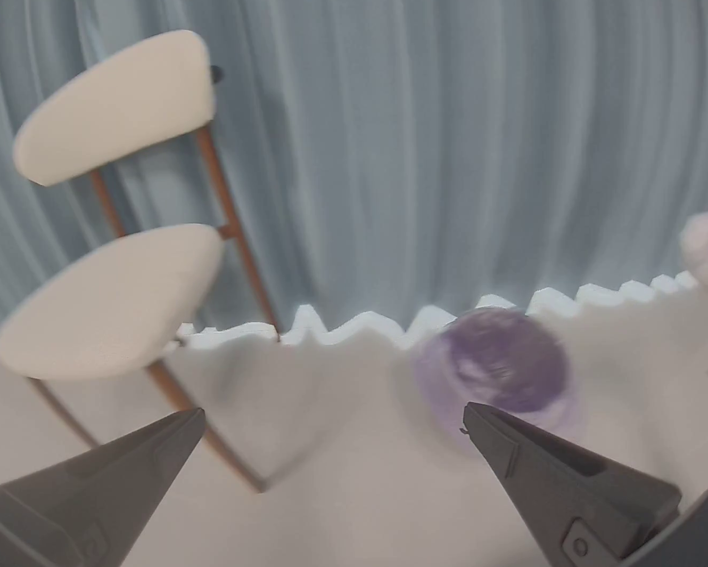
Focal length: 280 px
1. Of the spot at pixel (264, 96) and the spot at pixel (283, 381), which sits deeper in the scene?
The spot at pixel (283, 381).
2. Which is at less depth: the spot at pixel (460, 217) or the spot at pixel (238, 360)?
The spot at pixel (460, 217).
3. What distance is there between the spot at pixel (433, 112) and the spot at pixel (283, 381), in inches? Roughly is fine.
29 inches.
